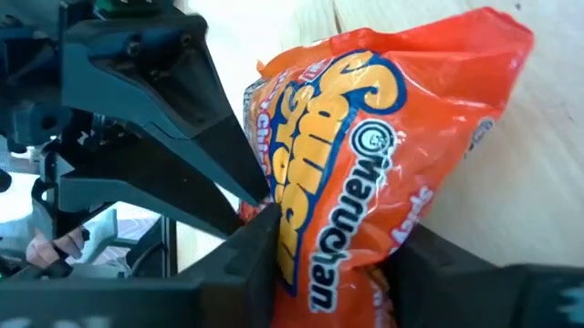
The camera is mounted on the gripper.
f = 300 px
point (98, 154) distance from lens	128 mm
point (216, 256) distance from lens	64 mm
point (91, 63) distance from lens	92 mm
point (49, 133) distance from lens	120 mm
point (363, 230) distance from lens	70 mm
point (401, 170) distance from lens	66 mm
depth reading for point (555, 216)	77 mm
point (363, 230) to point (401, 170) dist	16 mm
